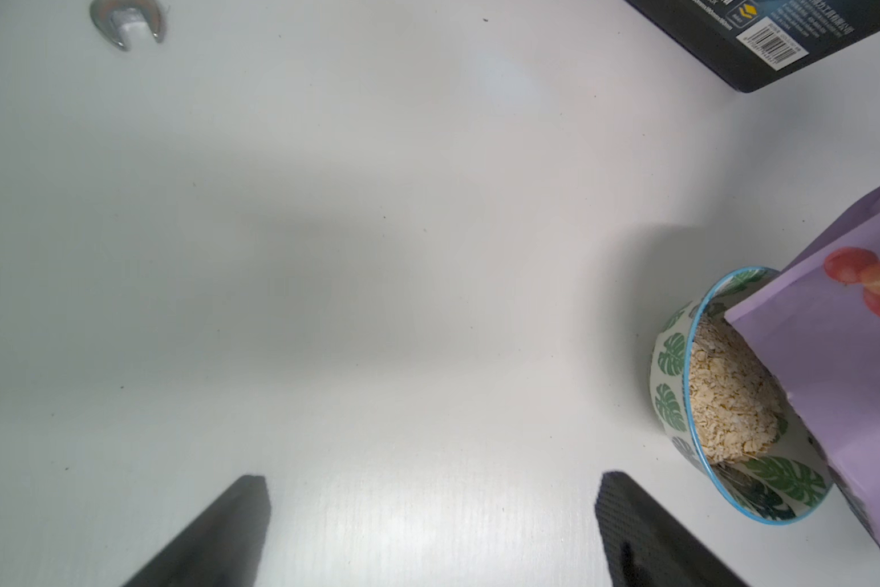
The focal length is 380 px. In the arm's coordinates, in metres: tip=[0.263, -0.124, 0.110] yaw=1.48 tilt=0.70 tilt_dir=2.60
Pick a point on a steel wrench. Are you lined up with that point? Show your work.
Steel wrench: at (125, 7)
Where the gripper would land, going straight down: (361, 412)
Gap right in the picture: about -0.110 m
Gap up in the picture: about 0.171 m
Picture right, in the arm's axes = (cos(yaw), sin(yaw)) = (cos(1.48), sin(1.48)) = (0.091, 0.996)
Picture up, in the arm's axes = (-sin(yaw), cos(yaw)) = (-0.996, 0.091)
Move = gap right * picture right + gap up * picture up = -0.110 * (0.091, 0.996) + 0.171 * (-0.996, 0.091) = (-0.180, -0.094) m
New position = tip + move = (0.263, -0.124) + (-0.180, -0.094) = (0.083, -0.218) m
Length of the move = sqrt((-0.180)^2 + (-0.094)^2) = 0.203 m
Lined up (within 0.02 m)? 0.203 >= 0.02, so no
